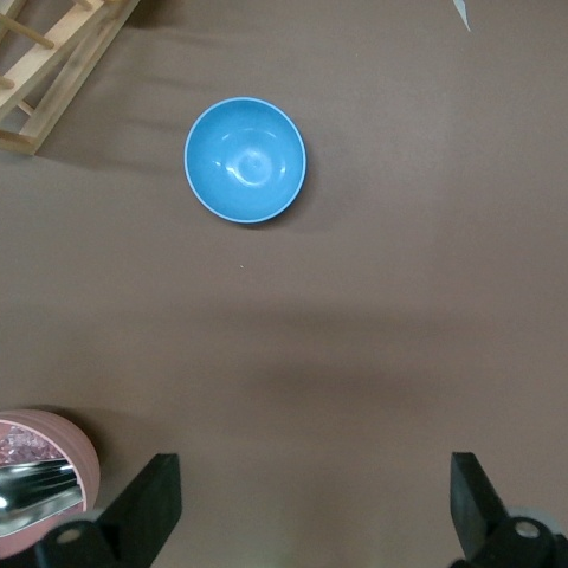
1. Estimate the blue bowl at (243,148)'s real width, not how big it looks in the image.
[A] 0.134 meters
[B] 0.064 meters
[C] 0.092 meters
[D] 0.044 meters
[A] 0.134 meters
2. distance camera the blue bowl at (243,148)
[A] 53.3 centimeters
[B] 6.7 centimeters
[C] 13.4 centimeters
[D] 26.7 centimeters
[A] 53.3 centimeters
